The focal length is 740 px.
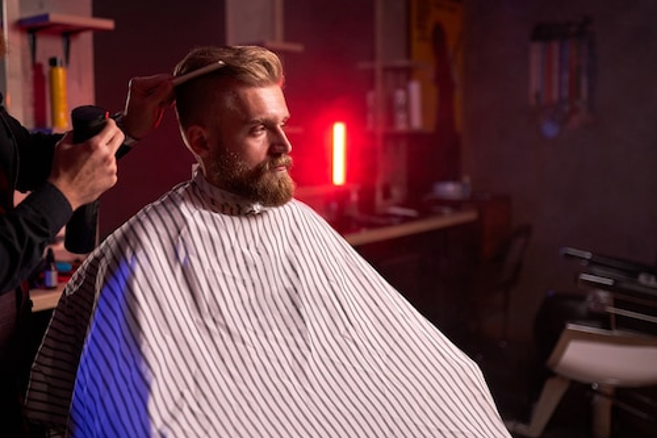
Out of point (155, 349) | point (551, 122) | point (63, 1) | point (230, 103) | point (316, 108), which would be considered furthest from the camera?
point (551, 122)

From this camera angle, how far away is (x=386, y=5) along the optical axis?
14.2ft

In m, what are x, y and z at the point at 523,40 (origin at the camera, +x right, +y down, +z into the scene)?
(1.25, -1.15, 4.77)

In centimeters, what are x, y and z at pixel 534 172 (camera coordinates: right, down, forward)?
(133, -30, 482)

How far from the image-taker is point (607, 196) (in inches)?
180

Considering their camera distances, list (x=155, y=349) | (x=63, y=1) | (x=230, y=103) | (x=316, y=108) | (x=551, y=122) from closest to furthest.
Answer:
(x=155, y=349), (x=230, y=103), (x=63, y=1), (x=316, y=108), (x=551, y=122)

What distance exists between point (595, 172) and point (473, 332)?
124 cm

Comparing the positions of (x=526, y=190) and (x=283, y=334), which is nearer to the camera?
(x=283, y=334)

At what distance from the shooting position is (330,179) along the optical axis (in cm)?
389

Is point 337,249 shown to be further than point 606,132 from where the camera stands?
No

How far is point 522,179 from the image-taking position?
4868 mm

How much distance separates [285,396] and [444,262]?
3.08 meters

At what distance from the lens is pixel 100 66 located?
275cm

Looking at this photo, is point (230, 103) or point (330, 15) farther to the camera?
point (330, 15)

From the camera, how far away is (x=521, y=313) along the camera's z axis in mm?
4954

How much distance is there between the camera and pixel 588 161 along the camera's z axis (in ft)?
15.1

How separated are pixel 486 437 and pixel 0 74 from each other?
1.91 m

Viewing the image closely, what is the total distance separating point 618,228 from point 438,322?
124cm

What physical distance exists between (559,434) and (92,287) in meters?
2.48

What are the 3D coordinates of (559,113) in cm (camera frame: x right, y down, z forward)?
(144, -66, 467)

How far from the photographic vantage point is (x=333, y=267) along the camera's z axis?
1761mm

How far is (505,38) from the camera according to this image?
4857 millimetres

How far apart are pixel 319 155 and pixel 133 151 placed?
123 cm
